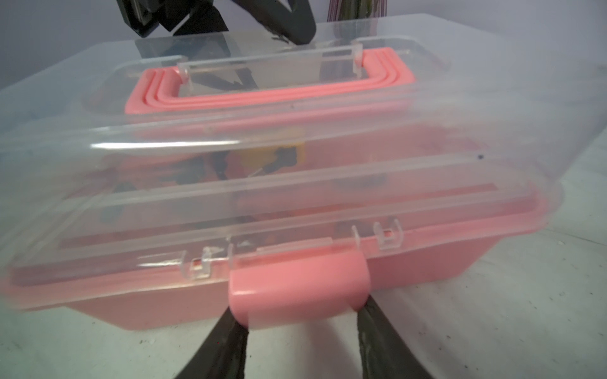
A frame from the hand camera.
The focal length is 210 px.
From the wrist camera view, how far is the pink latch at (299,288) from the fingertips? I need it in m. Around 0.028m, I'd say.
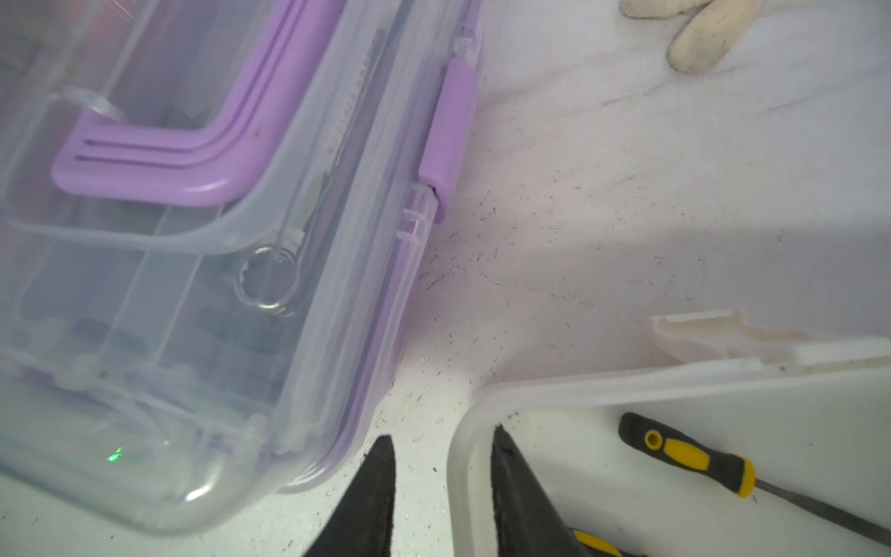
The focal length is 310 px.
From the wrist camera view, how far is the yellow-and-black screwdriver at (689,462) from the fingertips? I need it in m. Around 0.138m, I'd say.
